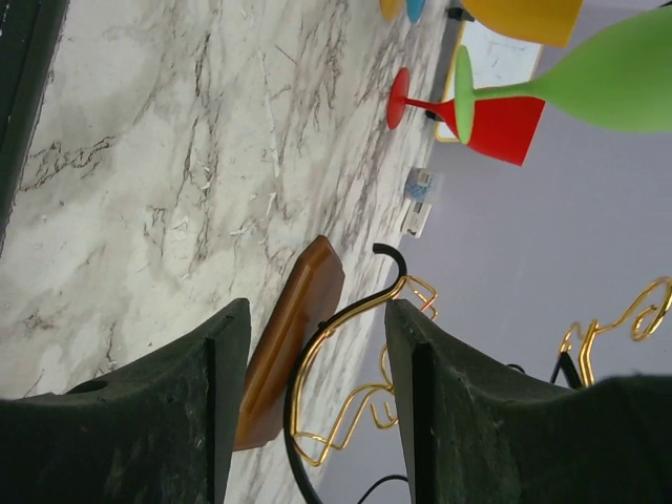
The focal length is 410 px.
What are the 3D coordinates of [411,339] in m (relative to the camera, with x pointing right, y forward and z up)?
(0.018, 0.104, -0.022)

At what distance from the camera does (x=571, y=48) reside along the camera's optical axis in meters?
0.766

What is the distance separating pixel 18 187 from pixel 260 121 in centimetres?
15.0

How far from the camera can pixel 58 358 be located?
0.592 ft

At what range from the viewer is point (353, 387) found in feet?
2.771

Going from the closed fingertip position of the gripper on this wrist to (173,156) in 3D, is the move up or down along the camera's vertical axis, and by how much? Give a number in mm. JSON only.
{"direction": "up", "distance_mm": 67}

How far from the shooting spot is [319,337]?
416mm

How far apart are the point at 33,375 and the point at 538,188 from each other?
801mm

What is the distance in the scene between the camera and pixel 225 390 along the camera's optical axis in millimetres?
108

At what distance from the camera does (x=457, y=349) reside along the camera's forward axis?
95mm

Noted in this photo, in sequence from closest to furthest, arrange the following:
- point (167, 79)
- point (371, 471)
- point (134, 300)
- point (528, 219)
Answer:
point (167, 79) → point (134, 300) → point (528, 219) → point (371, 471)

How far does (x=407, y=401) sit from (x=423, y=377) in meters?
0.021

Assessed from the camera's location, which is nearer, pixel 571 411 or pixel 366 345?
pixel 571 411

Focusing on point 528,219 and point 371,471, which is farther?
point 371,471

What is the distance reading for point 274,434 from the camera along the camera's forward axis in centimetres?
43.7

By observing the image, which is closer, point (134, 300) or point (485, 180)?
point (134, 300)

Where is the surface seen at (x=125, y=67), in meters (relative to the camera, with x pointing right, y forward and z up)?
(-0.087, 0.167, 0.076)

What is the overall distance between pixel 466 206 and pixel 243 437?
61.6 cm

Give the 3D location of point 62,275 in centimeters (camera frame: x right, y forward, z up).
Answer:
(-11.4, 17.0, -0.9)

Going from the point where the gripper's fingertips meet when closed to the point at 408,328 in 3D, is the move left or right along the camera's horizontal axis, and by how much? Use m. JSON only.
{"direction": "right", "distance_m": 0.026}

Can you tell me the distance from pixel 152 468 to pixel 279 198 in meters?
0.266

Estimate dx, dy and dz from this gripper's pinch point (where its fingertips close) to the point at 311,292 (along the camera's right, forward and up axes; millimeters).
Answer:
(-19, 252, -19)

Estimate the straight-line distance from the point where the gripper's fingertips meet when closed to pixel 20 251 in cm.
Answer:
11.2

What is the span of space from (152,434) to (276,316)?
0.306 meters

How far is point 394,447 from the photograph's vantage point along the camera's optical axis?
32.60 inches

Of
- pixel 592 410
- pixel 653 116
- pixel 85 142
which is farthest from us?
pixel 653 116

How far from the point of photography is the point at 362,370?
2.808ft
